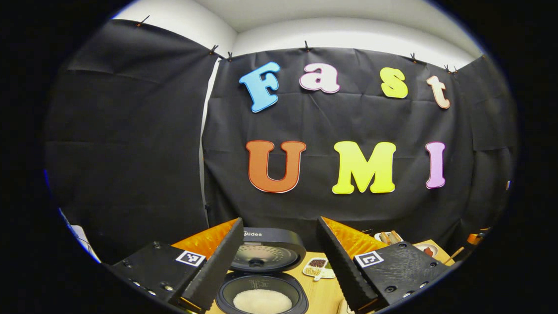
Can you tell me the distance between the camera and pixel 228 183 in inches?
32.44

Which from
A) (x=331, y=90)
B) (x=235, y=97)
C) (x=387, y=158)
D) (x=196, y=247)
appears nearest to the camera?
(x=196, y=247)

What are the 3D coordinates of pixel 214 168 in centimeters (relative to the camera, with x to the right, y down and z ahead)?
(-36.8, 7.4, 84.3)

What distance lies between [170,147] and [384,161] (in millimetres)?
1067

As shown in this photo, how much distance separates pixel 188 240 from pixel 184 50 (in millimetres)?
1073

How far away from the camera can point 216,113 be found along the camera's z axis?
0.866m

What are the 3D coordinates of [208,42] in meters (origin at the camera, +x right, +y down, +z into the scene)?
(-0.569, -0.998, 0.825)

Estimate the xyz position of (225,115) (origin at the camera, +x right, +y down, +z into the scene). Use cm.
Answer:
(-31.8, -27.7, 86.5)

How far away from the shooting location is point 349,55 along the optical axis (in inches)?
28.64

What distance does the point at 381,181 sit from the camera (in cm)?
63.4

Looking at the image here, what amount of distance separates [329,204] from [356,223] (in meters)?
0.178

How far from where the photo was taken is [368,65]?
27.08 inches

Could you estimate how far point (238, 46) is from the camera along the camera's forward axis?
97.2cm

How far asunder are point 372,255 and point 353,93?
860 millimetres

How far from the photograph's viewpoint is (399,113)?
0.627 meters

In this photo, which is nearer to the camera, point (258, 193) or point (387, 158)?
point (387, 158)

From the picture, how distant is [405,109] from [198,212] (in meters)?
1.339

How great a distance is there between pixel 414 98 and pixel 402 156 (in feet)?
1.354

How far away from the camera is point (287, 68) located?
0.828 metres

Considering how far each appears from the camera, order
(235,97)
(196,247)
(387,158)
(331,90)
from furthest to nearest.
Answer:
1. (235,97)
2. (331,90)
3. (387,158)
4. (196,247)

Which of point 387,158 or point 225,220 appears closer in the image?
point 387,158

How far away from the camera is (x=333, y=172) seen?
716mm

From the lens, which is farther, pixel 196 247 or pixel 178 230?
pixel 178 230
